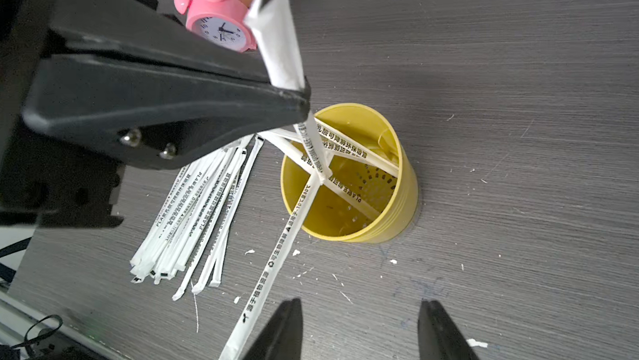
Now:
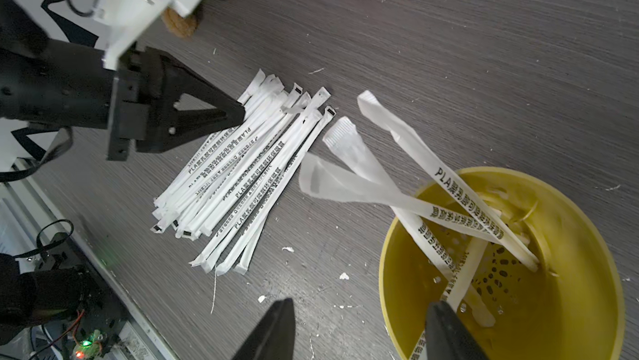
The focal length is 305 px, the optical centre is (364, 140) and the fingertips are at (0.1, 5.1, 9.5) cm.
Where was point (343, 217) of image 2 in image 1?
[286, 210]
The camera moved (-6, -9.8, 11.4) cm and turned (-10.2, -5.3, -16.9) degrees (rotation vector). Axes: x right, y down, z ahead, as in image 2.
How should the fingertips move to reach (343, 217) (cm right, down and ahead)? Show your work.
In image 1: (286, 210)
Lens distortion: small
Corrected for the turn = (286, 210) rotated by (10.2, 5.3, 16.9) degrees = (308, 134)
Parallax in y = 134 - 217 = -83 px
Pixels from centre = 134 - 140 = -6 px
Depth = (focal length * move down - pixels from centre * move ahead) / parallax = (305 * (-9.8) - (-6) * 11.4) / (-83) = (-2989 - (-68.4)) / (-83) = -2920.6 / (-83) = 35.2 cm
Right of the camera: about -2.5 cm
Down from the camera: about 8.3 cm
From the fingertips = (right, down, depth) - fingertips = (-2.5, 8.3, 35.2) - (0.1, 5.1, 9.5) = (-2.6, 3.2, 25.7) cm
Would closing now pinch that exact spot? no
